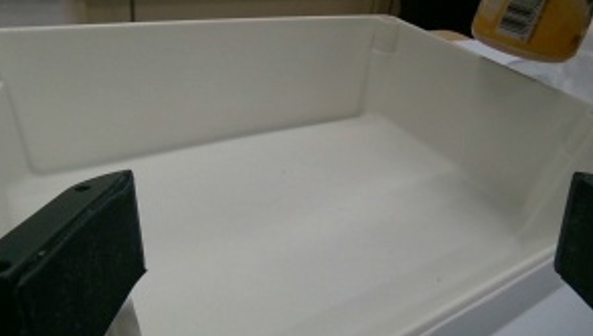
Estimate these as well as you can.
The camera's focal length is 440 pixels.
The camera's distance to pixel <339, 177> comes out to 11.7 inches.
When pixel <405, 173> and pixel <476, 266> are compared by distance to the camera, the closer is pixel <476, 266>.
The extra depth of pixel <43, 17> over pixel <324, 148> is 81.1 inches.
The camera is separated from pixel <266, 158> by 12.0 inches.
